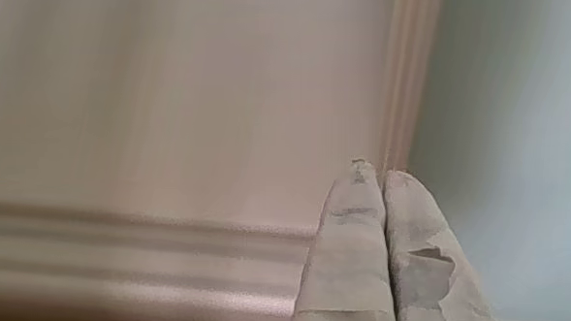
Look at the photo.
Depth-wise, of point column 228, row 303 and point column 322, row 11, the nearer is point column 228, row 303.
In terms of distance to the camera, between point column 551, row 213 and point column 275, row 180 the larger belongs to point column 275, row 180.
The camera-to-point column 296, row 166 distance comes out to 71 cm.
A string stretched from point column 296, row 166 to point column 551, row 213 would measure 34 cm.
